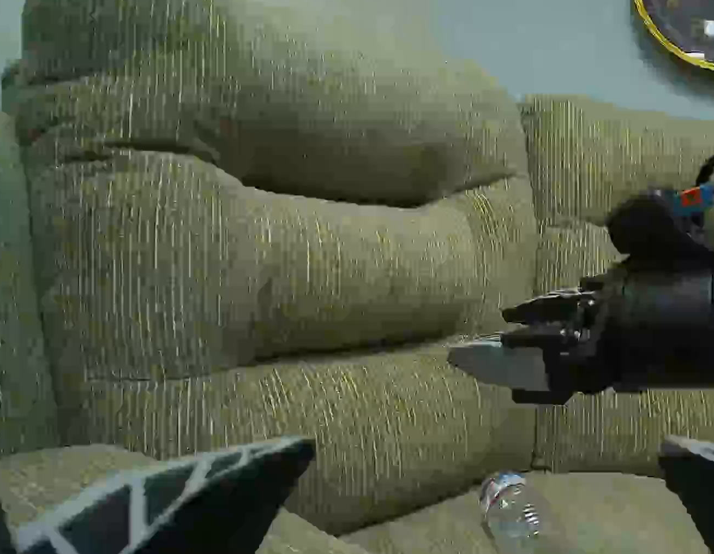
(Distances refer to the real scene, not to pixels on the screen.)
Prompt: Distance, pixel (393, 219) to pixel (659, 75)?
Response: They're about 43.1 inches apart.

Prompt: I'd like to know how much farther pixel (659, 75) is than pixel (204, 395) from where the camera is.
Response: Depth difference is 30.3 inches.

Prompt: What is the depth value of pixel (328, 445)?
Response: About 23.6 inches.

